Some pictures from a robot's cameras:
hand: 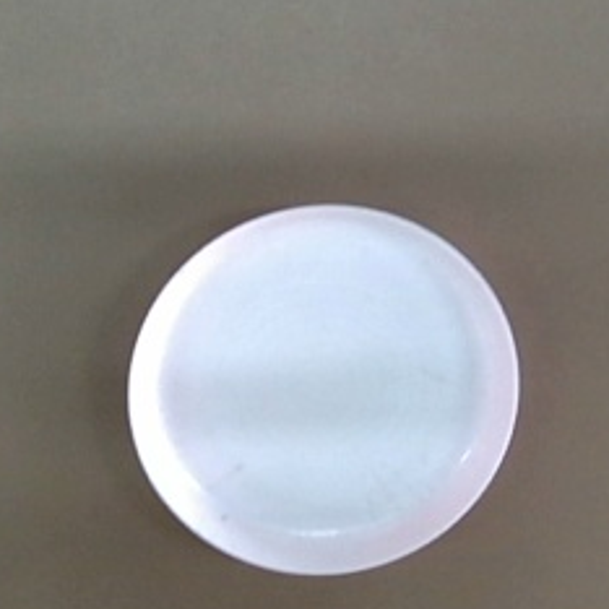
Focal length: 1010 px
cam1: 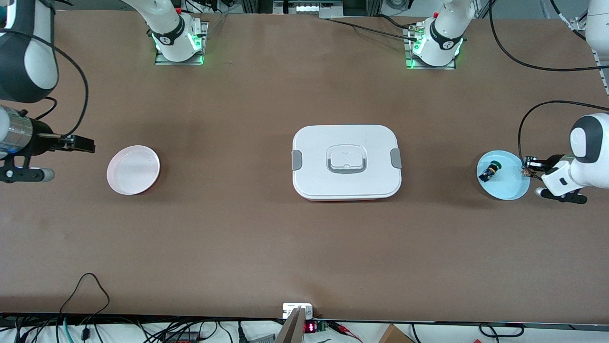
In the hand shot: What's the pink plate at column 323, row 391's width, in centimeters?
18.5 centimeters

